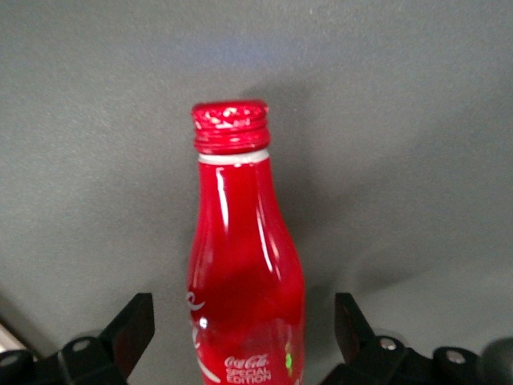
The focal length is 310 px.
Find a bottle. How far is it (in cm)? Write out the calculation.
Position in the image: (240, 265)
Endpoints: (193, 242), (292, 242)
Size in the image = 292 - 193 = 99 px
Real size ≈ 4.0 cm
Distance from the camera = focal length * real size / size in the image = 310 * 4.0 / 99 = 12.5 cm
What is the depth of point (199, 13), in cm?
12.4
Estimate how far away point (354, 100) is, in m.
0.13
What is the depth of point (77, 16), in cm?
12.5
